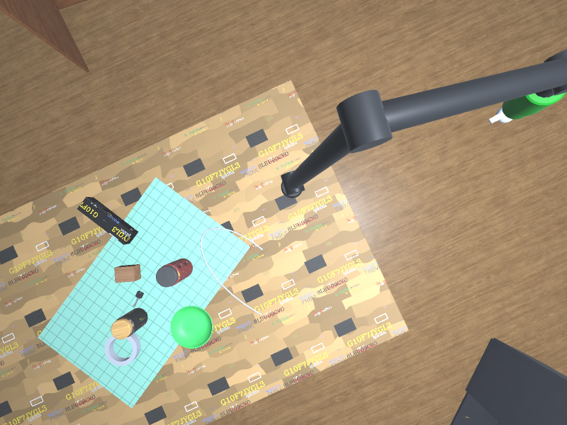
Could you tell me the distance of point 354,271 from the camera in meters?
0.96

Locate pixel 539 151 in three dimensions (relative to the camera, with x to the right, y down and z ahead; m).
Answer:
(1.362, -0.326, 1.573)

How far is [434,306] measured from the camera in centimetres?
157.0

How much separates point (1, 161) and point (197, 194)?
1.41m

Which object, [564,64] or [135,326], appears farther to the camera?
[135,326]

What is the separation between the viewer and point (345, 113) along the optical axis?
357mm

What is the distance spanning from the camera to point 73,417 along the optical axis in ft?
3.17

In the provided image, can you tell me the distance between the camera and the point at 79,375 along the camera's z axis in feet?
3.18

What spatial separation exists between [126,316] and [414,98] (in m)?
0.93

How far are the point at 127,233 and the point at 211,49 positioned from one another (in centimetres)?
116.2

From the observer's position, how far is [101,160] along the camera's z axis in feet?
5.24

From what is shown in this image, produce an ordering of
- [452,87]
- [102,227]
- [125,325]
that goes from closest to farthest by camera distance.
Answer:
[452,87] → [125,325] → [102,227]

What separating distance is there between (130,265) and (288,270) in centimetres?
51.2

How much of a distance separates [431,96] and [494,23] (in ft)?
5.76

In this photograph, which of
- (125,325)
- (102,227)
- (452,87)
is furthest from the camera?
(102,227)

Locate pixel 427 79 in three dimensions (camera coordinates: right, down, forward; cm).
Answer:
(76.8, -71.1, 158.3)

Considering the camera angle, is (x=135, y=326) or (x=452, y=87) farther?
(x=135, y=326)

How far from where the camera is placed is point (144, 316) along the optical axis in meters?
0.94

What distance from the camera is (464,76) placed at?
5.188ft

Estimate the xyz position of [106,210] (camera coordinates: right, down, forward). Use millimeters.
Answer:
(-568, -8, 950)

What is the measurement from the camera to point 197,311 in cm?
95.7

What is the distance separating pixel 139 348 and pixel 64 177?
3.761 feet

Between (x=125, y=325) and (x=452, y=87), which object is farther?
(x=125, y=325)
